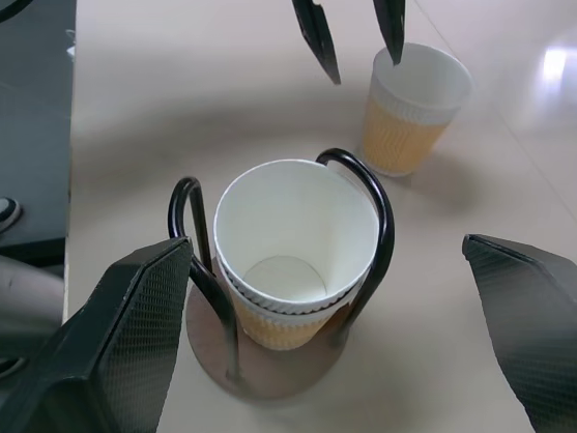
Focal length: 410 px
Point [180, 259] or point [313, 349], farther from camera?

Point [313, 349].

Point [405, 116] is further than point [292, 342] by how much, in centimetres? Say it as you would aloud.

Five centimetres.

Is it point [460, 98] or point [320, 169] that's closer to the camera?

Point [320, 169].

